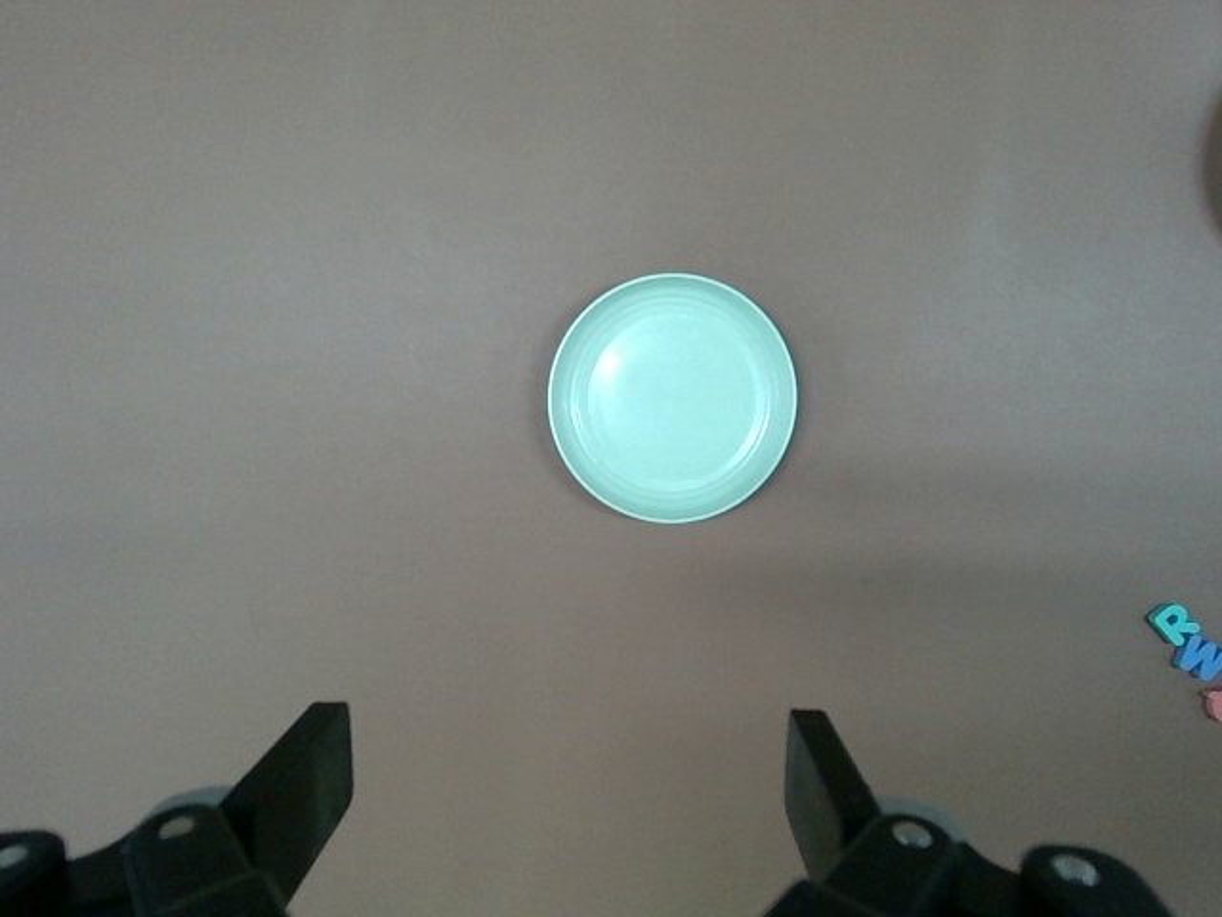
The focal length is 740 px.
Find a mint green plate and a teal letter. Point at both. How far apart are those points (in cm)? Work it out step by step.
Mint green plate: at (673, 390), depth ≈ 61.3 cm
Teal letter: at (1169, 619), depth ≈ 62.9 cm
Difference across the image ≈ 46.9 cm
Depth difference = 62.9 - 61.3 = 1.6 cm
Distance = √(difference across the image² + depth difference²) = √(46.9² + 1.6²) = 46.9 cm
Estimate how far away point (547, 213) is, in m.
0.60
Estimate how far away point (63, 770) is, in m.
0.67
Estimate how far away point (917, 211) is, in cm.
59.8
